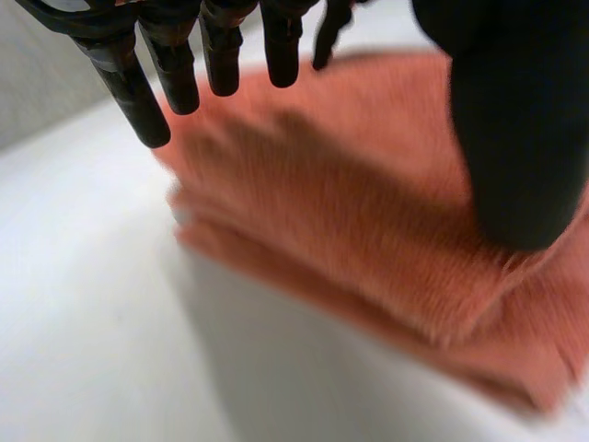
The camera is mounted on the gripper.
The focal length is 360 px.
The nearer to the camera, of the spot at x=144, y=240 and the spot at x=18, y=180, is the spot at x=144, y=240.
The nearer to the camera, of the spot at x=2, y=252 and the spot at x=45, y=399, is the spot at x=45, y=399.
The nearer to the camera, of the spot at x=96, y=99 and the spot at x=87, y=261, is the spot at x=87, y=261.
As the crow flies, the spot at x=45, y=399 to the spot at x=96, y=99 is 56 cm.
The estimated depth of the spot at x=65, y=247 from the camera is 26 cm.
